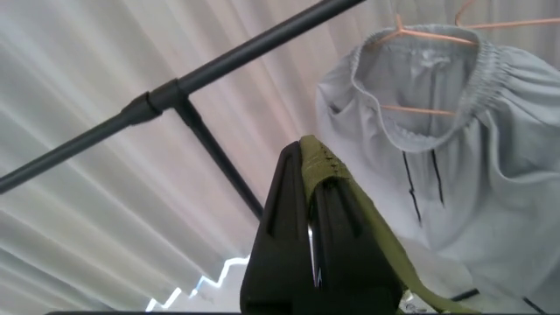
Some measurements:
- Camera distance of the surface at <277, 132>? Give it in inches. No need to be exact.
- Around 46in
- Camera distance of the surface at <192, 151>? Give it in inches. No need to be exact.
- Around 45in
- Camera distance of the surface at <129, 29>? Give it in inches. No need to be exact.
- Around 34in
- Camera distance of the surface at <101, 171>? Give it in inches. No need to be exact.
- Around 43in
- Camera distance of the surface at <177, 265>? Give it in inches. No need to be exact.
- Around 58in
